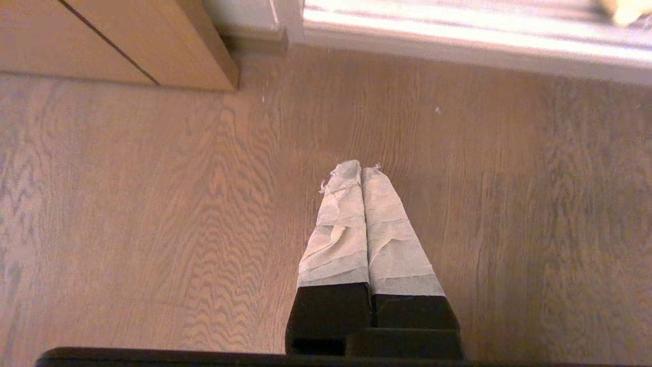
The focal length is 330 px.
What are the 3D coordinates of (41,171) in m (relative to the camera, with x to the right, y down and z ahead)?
(-0.596, -0.040, 0.685)

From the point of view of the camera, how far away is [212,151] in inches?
27.04

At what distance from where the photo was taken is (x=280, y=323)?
25.22 inches

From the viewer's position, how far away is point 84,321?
64.4cm

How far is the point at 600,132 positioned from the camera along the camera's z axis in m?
0.692

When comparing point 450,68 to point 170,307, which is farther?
point 450,68

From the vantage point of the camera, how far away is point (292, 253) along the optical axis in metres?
0.657

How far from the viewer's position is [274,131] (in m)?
0.693

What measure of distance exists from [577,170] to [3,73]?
4.070ft

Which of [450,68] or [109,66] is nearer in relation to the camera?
[109,66]

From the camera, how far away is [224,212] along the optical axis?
670 mm

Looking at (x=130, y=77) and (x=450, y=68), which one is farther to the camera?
(x=450, y=68)

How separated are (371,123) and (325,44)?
20.2cm

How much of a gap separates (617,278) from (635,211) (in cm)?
14.3

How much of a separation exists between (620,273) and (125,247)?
0.992 m

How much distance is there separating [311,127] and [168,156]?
30.4cm

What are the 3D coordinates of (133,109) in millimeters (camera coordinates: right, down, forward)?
(-411, -172, 700)

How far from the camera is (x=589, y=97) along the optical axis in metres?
0.704

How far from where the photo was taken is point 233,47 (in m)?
0.706

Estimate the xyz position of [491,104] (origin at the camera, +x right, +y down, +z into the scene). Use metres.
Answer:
(0.352, -0.182, 0.702)

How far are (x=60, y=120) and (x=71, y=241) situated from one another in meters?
0.259
